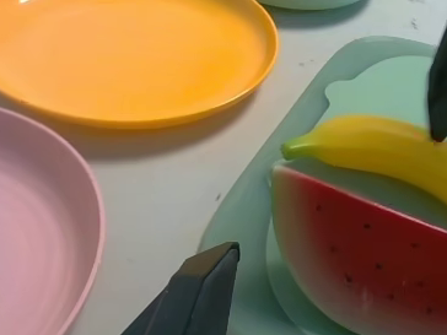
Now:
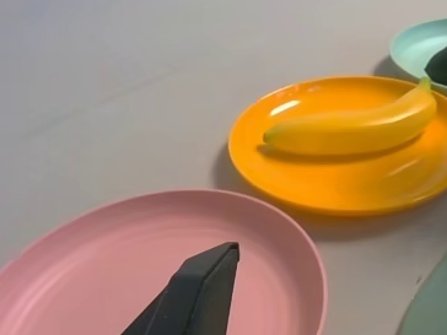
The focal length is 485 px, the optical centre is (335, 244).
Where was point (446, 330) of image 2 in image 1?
[248, 248]
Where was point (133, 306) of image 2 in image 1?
out of view
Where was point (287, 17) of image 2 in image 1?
out of view
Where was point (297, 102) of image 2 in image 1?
out of view
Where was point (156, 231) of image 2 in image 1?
out of view
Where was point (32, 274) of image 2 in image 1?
out of view
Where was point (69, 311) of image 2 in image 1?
out of view
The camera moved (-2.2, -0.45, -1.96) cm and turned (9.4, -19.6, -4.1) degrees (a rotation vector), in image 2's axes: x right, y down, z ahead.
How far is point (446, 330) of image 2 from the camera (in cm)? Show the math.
In image 1: (248, 248)
Lens distortion: small
Without the rotation = (248, 248) rotated by (-9.4, 19.6, 4.1) degrees = (413, 329)
Parallax in x = 413 - 446 = -33 px
Pixels from centre = 413 - 335 = 78 px
Depth = (focal length * move right - pixels from centre * move ahead) / parallax = (485 * (-2.2) - 78 * (-1.96)) / (-33) = (-1067 - (-152.88)) / (-33) = -914.12 / (-33) = 27.7 cm
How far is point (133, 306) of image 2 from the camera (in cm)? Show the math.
In image 1: out of view, so can't triangulate
Estimated depth ~ 29.1 cm
